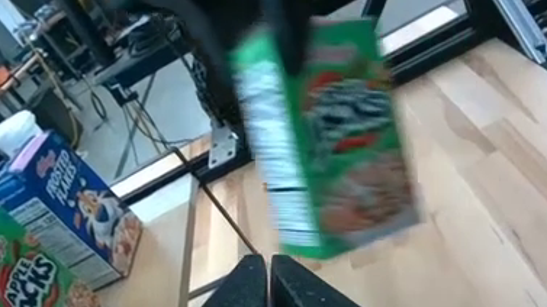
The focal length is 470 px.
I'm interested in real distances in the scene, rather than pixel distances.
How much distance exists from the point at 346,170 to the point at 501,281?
215mm

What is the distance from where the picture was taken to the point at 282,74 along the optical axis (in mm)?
240

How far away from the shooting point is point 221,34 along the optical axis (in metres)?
0.27

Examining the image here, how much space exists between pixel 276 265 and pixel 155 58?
108.2 centimetres

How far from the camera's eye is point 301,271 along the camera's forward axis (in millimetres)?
94

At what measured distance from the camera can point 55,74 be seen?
481.6 cm

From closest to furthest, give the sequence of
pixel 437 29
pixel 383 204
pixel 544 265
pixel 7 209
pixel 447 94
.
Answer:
pixel 383 204, pixel 7 209, pixel 544 265, pixel 447 94, pixel 437 29

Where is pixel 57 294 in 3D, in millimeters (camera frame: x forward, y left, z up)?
(300, 147, -96)

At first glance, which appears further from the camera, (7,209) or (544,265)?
(544,265)

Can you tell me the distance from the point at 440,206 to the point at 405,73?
0.27 meters

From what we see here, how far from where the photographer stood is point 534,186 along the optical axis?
44.3cm

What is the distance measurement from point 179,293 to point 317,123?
16.7 centimetres

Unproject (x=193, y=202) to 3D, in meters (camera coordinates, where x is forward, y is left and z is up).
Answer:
(0.431, 0.075, -0.045)

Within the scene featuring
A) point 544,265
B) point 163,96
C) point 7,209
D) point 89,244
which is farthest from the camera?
point 163,96

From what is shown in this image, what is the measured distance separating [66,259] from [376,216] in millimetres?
245

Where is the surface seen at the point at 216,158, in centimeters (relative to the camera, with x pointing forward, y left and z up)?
(75.7, 9.3, -0.9)

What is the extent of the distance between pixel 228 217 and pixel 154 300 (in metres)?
0.28

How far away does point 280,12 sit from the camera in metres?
0.23

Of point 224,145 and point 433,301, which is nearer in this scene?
point 433,301

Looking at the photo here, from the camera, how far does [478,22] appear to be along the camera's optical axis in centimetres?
66.5

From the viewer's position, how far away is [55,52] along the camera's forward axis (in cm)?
483.4

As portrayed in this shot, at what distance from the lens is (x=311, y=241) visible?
0.786ft

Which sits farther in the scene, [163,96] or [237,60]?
[163,96]
